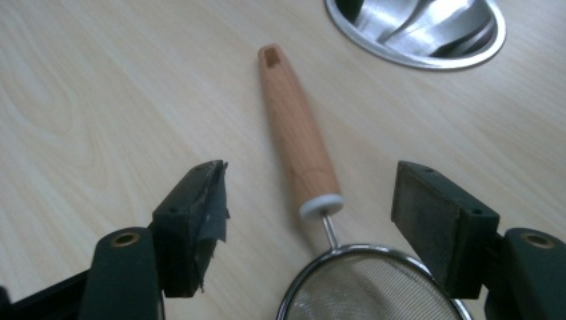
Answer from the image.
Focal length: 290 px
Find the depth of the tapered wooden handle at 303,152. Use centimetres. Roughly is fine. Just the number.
14
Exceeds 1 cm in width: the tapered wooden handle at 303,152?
yep
